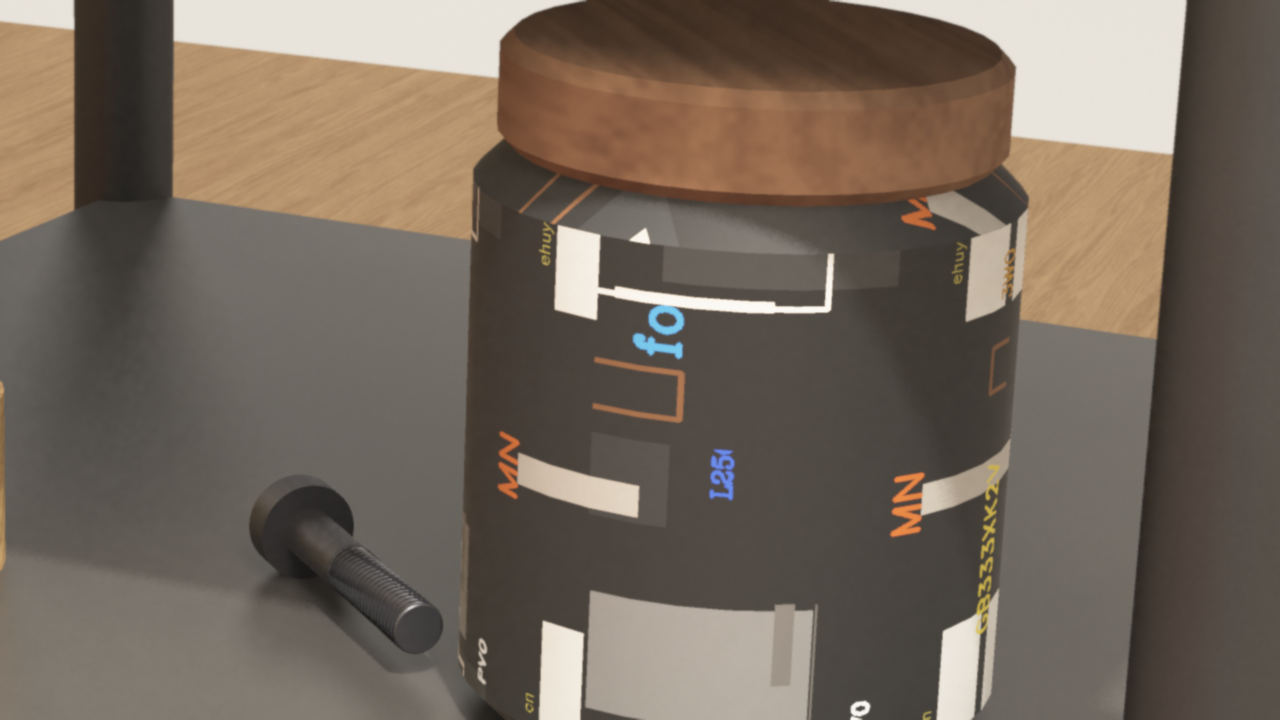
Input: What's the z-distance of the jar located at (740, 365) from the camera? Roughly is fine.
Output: approx. 45cm
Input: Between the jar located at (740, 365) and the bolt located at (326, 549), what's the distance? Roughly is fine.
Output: approx. 10cm
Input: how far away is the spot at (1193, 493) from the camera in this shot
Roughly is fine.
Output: approx. 39cm
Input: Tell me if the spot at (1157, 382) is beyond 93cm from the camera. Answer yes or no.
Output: no
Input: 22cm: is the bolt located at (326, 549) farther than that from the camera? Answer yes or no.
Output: yes
